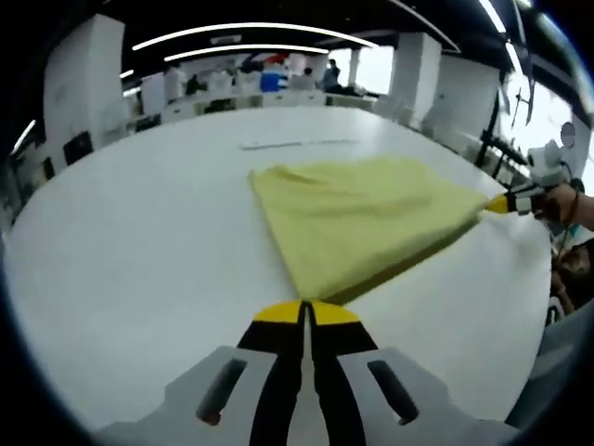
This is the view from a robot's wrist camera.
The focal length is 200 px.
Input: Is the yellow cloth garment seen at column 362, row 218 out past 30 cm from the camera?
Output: no
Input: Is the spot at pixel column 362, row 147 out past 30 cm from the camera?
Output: yes
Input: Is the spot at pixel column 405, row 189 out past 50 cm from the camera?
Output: no
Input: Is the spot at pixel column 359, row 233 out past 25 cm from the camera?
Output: no
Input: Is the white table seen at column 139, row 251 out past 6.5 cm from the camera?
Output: yes
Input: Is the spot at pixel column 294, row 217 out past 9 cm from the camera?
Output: yes
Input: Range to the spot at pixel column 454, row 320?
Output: approximately 11.8 cm
